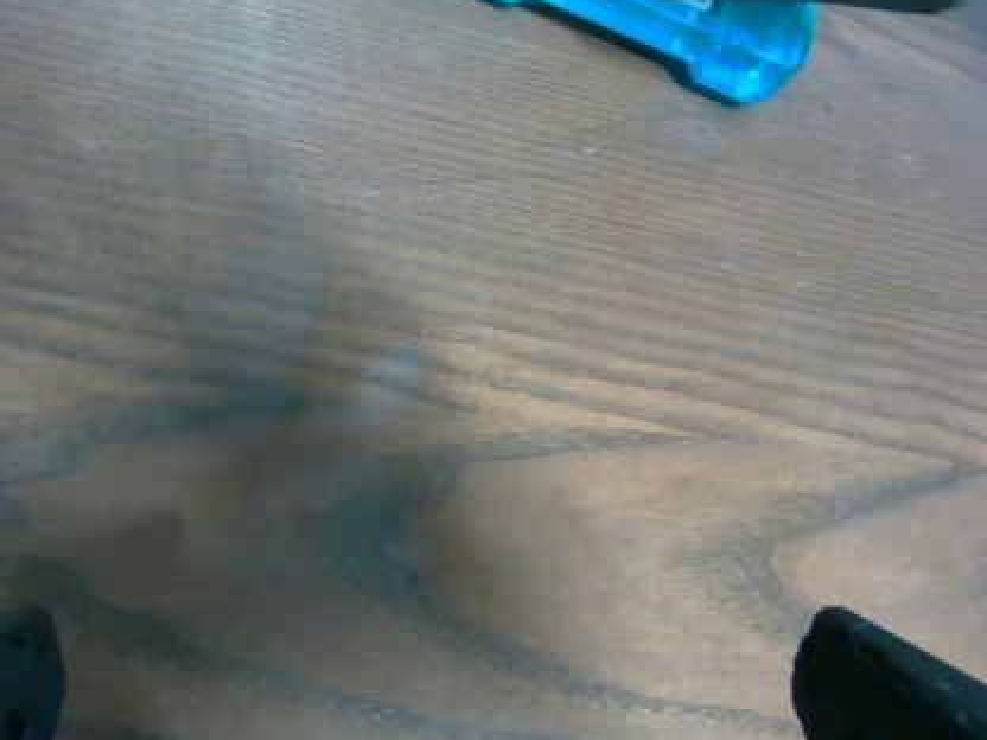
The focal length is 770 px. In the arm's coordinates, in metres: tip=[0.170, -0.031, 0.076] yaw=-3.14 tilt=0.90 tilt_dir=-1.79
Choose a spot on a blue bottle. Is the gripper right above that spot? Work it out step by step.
Blue bottle: at (741, 36)
Where the gripper would land: (311, 680)
Error right in the picture: about 0.123 m
Error up in the picture: about 0.198 m
Picture right, in the arm's axes = (cos(yaw), sin(yaw)) = (cos(-3.14), sin(-3.14)) = (-1.000, -0.002)
Picture up, in the arm's axes = (-sin(yaw), cos(yaw)) = (0.002, -1.000)
Move = error right * picture right + error up * picture up = 0.123 * (-1.000, -0.002) + 0.198 * (0.002, -1.000) = (-0.123, -0.198) m
Target = tip + move = (0.170, -0.031) + (-0.123, -0.198) = (0.047, -0.229) m
Length of the move = sqrt((-0.123)^2 + (-0.198)^2) = 0.233 m
Lined up (within 0.02 m)? 0.233 >= 0.02, so no
